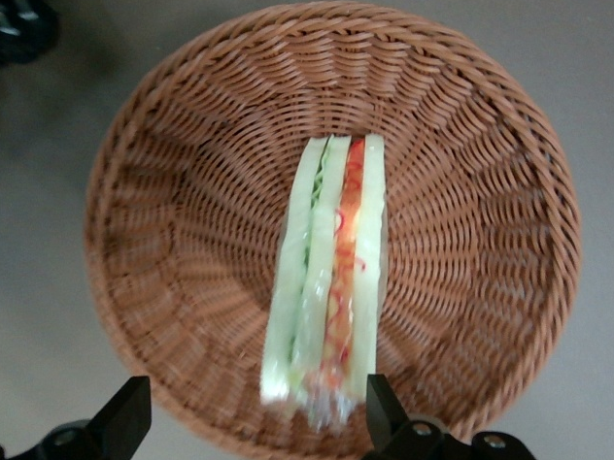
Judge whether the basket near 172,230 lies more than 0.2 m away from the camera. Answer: yes
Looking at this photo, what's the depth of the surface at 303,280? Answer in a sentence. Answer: The distance between the camera and the surface at 303,280 comes out to 0.180 m.
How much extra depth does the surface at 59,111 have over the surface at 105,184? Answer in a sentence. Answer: The range offset of the surface at 59,111 beyond the surface at 105,184 is 0.052 m.
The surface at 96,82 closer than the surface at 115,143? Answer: no
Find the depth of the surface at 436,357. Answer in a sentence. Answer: The distance from the camera to the surface at 436,357 is 0.269 m.
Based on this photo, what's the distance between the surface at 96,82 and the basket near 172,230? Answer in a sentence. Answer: The actual distance between the surface at 96,82 and the basket near 172,230 is close to 0.117 m.
